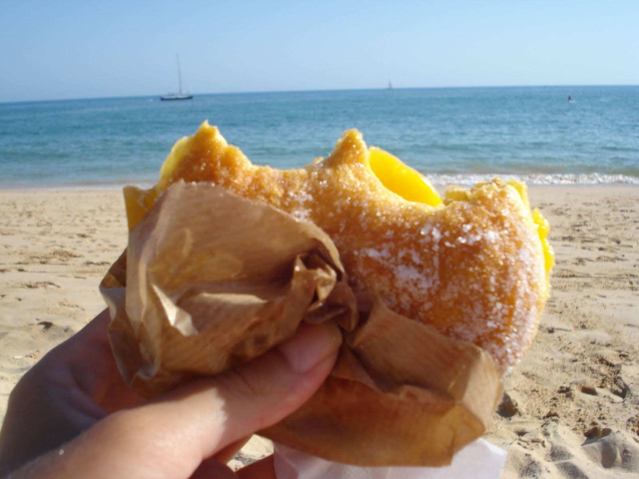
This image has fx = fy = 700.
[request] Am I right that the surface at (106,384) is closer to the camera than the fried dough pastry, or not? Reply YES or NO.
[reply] NO.
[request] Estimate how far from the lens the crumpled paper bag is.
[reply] 17 centimeters.
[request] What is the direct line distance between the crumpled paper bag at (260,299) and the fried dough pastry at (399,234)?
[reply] 4 centimeters.
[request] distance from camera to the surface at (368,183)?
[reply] 19 centimeters.
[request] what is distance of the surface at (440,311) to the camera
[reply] 18 centimeters.
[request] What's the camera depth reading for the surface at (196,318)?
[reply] 17 centimeters.
